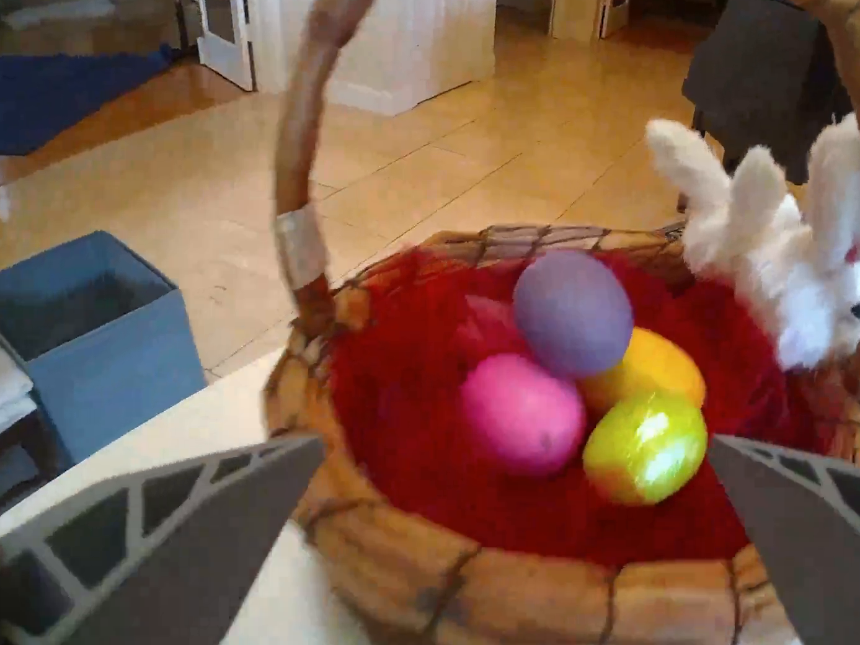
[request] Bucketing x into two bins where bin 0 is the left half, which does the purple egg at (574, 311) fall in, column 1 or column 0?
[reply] Column 1
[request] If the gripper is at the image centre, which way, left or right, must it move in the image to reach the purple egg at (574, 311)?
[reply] Right
